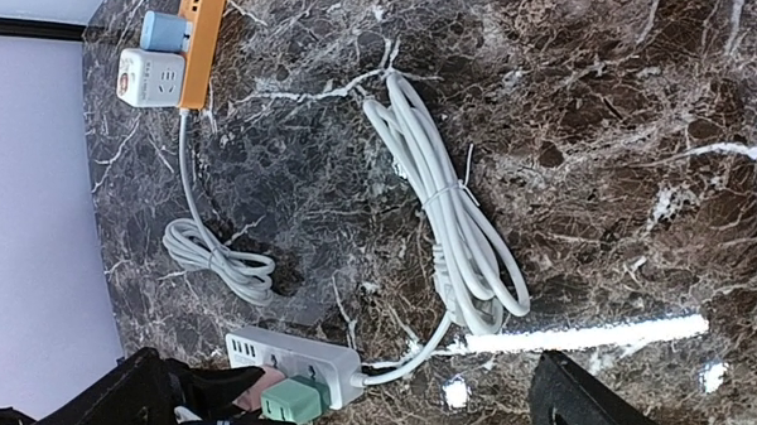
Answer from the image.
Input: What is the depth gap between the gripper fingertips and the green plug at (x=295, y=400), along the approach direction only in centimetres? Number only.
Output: 13.3
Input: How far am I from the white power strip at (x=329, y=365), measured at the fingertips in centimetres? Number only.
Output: 26.6
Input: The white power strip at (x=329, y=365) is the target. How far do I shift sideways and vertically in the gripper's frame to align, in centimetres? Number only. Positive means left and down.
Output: [1.8, 20.8]
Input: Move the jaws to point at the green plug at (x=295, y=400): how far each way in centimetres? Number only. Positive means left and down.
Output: [4.4, 21.8]
